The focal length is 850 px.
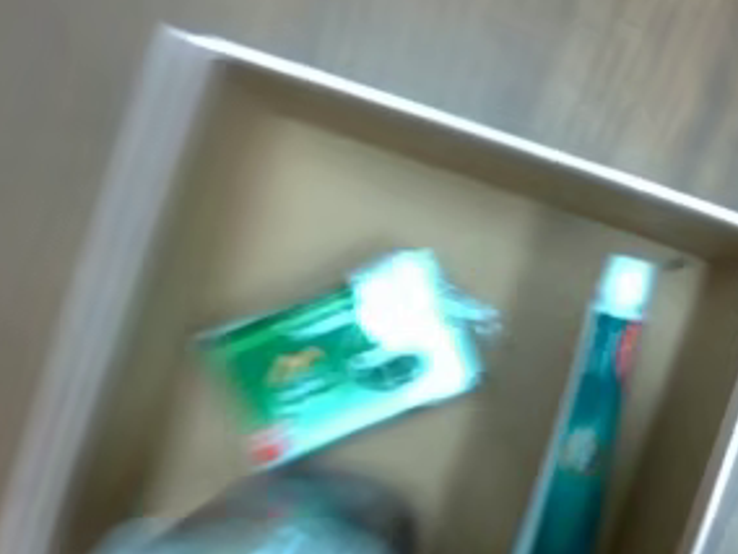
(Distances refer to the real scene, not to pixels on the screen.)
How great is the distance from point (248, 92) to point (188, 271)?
64 mm

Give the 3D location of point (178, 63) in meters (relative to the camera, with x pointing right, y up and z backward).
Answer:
(-0.055, 0.062, -0.261)

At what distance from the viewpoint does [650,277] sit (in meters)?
0.33

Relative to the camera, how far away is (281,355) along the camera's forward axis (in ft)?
1.06

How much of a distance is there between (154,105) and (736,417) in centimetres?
19.4

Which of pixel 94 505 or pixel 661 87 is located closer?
pixel 94 505

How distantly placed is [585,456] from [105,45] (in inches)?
10.22

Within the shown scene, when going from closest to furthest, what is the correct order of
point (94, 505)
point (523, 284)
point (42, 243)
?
point (94, 505) → point (523, 284) → point (42, 243)

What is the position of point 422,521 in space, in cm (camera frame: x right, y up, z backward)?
(2.2, -10.1, -34.3)

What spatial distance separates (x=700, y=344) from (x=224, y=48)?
0.19 metres

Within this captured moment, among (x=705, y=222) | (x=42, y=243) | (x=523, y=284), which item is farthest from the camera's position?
(x=42, y=243)

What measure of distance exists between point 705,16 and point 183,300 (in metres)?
0.23

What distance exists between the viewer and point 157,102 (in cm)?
26.4

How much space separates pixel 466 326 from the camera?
0.34 m

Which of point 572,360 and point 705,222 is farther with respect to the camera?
point 572,360

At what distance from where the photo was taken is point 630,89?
335mm

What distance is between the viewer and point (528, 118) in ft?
1.12

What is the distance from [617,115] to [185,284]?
0.590 feet

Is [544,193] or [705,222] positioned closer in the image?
[705,222]

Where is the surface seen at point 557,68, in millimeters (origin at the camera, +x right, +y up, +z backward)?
(77, 84, -340)

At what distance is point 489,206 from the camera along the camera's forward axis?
0.34m

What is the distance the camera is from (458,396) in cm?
34.3

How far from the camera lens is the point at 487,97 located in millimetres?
345
